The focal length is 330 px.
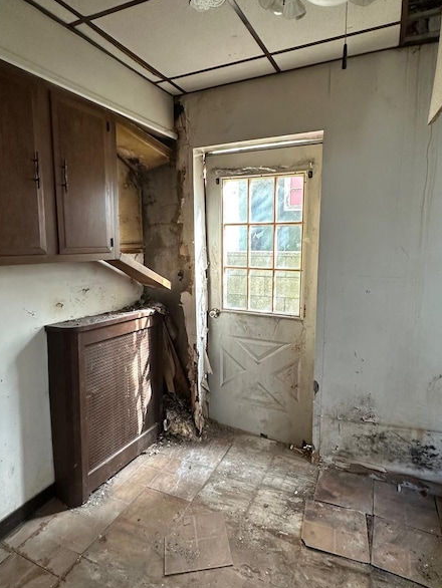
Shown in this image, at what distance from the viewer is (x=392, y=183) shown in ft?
6.45

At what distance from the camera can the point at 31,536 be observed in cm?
176

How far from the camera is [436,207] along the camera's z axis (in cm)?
190

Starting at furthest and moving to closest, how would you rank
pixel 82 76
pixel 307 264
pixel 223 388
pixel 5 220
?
pixel 223 388 → pixel 307 264 → pixel 82 76 → pixel 5 220

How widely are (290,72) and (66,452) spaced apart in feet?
8.86

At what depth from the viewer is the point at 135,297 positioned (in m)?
2.64

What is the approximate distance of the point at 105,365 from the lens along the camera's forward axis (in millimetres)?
2093

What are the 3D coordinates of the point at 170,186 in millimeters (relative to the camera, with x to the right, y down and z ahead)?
(-404, -858, 2624)

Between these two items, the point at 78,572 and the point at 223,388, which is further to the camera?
the point at 223,388

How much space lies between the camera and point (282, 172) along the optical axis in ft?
7.65

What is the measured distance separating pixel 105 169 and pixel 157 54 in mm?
706

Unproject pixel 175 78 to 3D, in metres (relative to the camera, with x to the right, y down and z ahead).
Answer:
(-0.30, -1.43, 2.18)

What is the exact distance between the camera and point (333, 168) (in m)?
2.07

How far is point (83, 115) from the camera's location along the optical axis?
1.79m

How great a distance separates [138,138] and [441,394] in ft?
8.24

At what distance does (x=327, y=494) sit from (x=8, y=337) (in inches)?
81.0

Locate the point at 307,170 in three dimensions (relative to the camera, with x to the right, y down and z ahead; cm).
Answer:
(59, -85, 227)

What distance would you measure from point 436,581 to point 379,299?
1.38 m

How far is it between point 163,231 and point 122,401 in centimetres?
134

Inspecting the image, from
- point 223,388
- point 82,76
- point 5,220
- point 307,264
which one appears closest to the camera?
point 5,220

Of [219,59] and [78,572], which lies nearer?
[78,572]

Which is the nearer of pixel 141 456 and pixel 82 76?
pixel 82 76

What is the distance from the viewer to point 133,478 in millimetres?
2213
